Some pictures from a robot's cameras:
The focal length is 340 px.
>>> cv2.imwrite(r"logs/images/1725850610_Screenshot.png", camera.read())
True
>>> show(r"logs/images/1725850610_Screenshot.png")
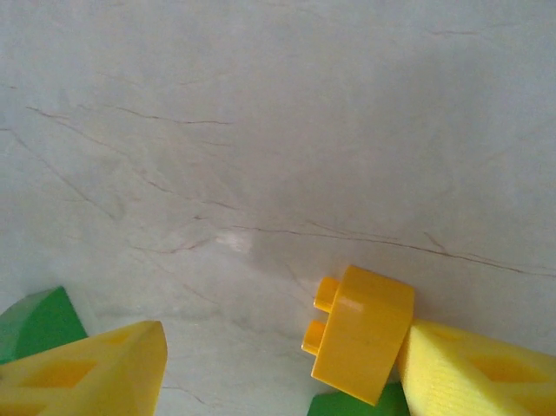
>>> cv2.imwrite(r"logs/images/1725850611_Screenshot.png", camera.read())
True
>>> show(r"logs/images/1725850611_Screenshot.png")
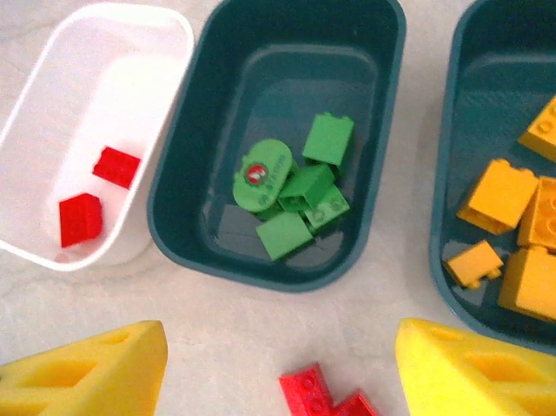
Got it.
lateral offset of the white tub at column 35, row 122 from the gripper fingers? 24.1 cm to the left
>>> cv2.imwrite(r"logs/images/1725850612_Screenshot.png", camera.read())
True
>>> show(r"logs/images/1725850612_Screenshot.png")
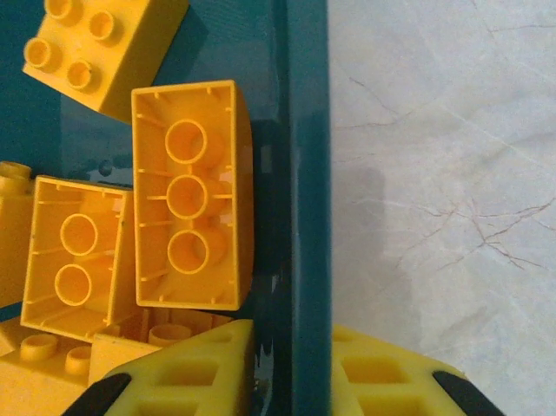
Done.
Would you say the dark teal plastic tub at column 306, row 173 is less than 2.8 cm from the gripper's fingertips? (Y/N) N
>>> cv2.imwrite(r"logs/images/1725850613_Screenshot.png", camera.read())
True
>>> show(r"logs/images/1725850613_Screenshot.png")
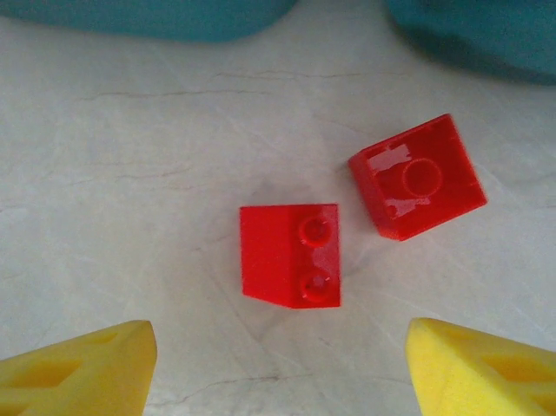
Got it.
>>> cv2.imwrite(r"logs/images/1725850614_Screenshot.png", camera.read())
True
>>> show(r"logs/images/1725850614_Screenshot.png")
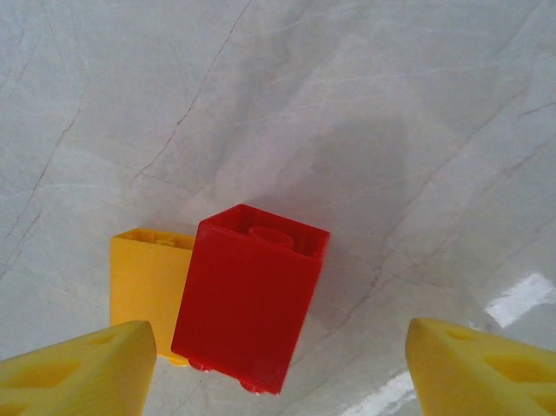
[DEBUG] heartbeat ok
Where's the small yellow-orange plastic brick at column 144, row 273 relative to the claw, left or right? left
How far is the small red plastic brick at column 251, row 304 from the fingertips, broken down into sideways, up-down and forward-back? 0.7 cm to the left, 1.6 cm up, 0.4 cm back
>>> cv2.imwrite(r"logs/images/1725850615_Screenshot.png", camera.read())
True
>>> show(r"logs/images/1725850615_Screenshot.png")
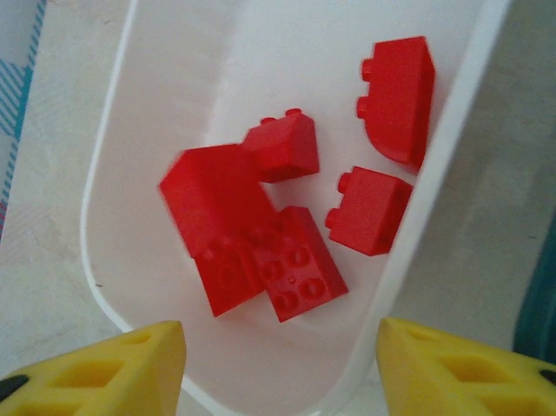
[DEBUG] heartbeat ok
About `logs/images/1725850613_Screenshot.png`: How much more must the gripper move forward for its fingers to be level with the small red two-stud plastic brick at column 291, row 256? 1.7 cm
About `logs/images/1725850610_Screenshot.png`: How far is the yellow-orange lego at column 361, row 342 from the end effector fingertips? 2.2 cm
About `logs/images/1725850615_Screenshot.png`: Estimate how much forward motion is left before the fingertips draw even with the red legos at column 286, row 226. 7.3 cm
